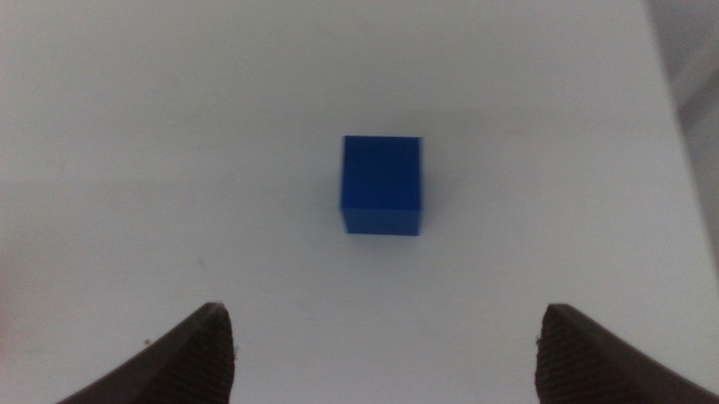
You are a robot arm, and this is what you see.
Query: For this image, determine the depth of the spot at (626, 172).
Result: The depth is 35.8 centimetres.
Query: How far away does the spot at (494, 227) sit from the point where this was shot?
Result: 34.8 centimetres or so.
Query: how far apart the spot at (626, 172) and the spot at (124, 146)
Result: Around 36.5 centimetres, point to point.
Query: Guess how far the spot at (353, 107) is from the lens.
Result: 38.7 centimetres from the camera.
Query: How much is the distance from the spot at (192, 26) to the spot at (317, 83)?
Result: Looks like 11.8 centimetres.
Query: Please tell me the depth of the spot at (192, 26) as seen from the camera.
Result: The spot at (192, 26) sits about 41.9 centimetres away.
Query: What's the distance from my viewpoint to the spot at (317, 83)?
Result: 39.6 centimetres, roughly.
Query: Distance of the spot at (307, 140) relative to the spot at (353, 107)?
Result: Close to 4.4 centimetres.
